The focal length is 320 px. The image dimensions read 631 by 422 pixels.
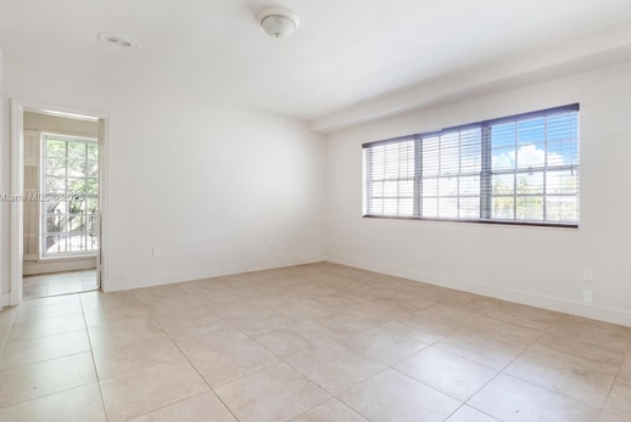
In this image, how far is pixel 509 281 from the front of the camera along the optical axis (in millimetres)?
3689

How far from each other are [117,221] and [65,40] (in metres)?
2.05

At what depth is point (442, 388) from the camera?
79.1 inches

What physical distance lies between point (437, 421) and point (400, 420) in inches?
7.7

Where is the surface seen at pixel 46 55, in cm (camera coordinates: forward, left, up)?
(326, 275, 160)

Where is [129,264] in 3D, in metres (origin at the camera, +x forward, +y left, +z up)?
(4.15, 2.36, -0.67)

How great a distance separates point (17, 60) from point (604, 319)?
647 cm

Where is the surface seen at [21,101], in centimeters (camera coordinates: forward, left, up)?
(348, 319, 119)

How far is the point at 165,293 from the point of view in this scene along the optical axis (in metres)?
3.98

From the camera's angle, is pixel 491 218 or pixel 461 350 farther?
pixel 491 218

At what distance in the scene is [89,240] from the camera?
5.66 metres

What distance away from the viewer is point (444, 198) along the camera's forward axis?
4376 millimetres

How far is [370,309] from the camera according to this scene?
3439 mm

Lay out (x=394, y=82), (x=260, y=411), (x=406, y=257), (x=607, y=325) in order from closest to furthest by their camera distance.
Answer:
(x=260, y=411), (x=607, y=325), (x=394, y=82), (x=406, y=257)

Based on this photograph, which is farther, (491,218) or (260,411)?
(491,218)

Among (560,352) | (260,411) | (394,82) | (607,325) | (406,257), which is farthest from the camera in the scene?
(406,257)

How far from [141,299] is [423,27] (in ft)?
13.1

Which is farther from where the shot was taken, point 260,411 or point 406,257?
point 406,257

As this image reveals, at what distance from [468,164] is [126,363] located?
13.4 feet

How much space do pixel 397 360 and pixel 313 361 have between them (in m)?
0.60

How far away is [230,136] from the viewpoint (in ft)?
16.2

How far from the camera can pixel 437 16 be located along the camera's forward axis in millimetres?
2486

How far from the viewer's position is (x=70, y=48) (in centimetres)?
307
